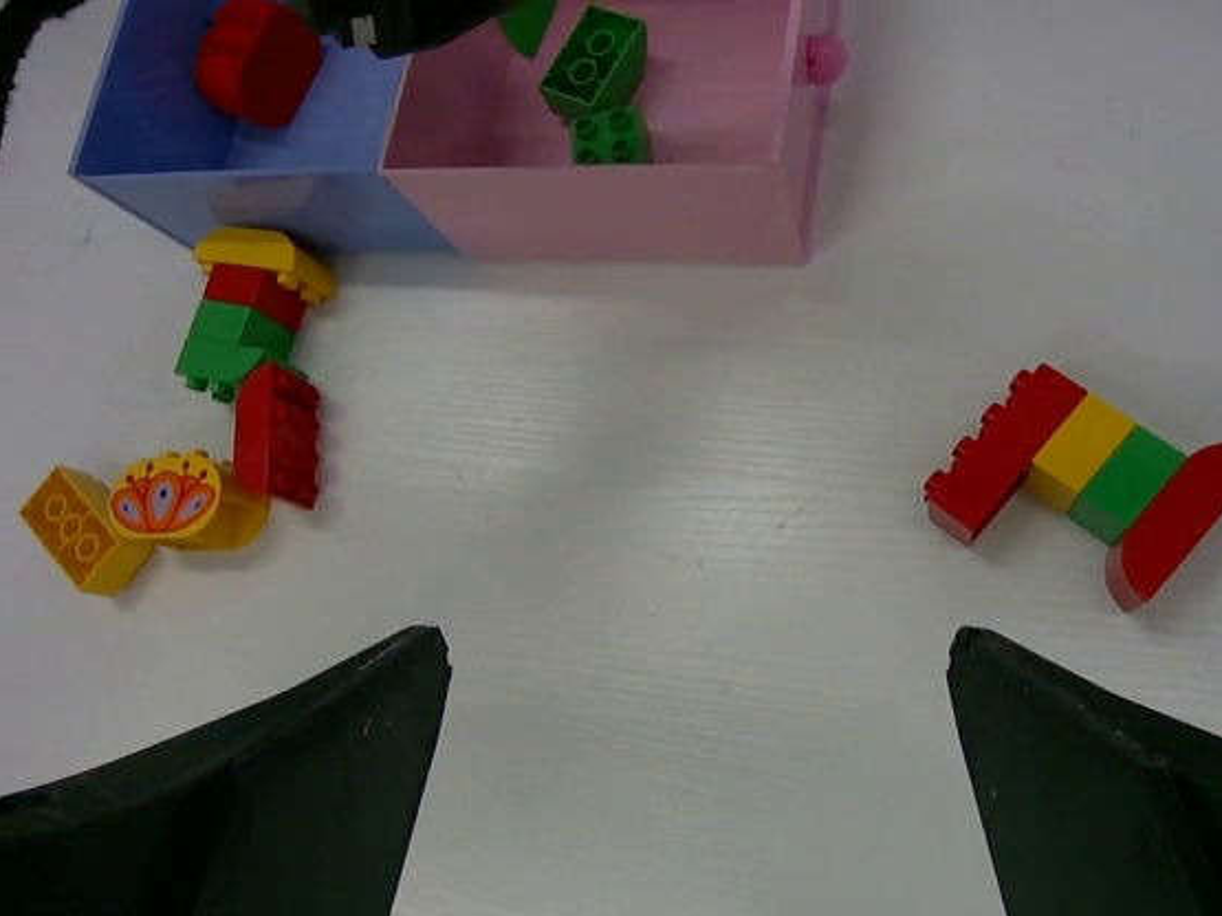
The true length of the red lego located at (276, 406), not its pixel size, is 62 mm.
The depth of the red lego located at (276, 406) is 390 mm.
